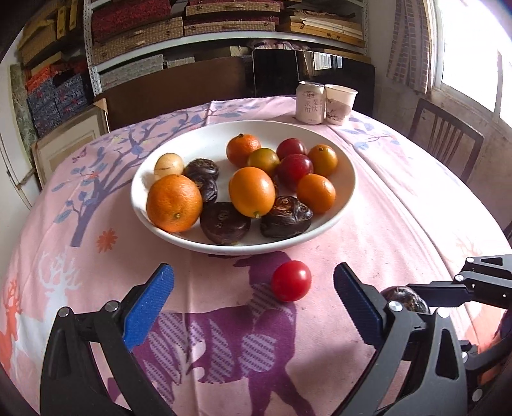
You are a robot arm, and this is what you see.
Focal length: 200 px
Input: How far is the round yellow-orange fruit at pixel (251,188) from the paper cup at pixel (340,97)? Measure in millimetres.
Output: Straight line: 340 millimetres.
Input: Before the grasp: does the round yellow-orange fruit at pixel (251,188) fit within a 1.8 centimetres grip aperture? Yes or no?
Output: No.
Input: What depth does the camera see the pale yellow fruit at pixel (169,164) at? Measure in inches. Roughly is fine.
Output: The depth is 8 inches.
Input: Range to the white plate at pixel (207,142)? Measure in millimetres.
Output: 290 millimetres from the camera.
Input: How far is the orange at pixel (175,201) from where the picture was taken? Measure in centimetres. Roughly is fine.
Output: I'd estimate 14 centimetres.
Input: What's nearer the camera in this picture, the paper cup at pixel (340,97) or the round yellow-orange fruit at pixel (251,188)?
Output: Should be the round yellow-orange fruit.
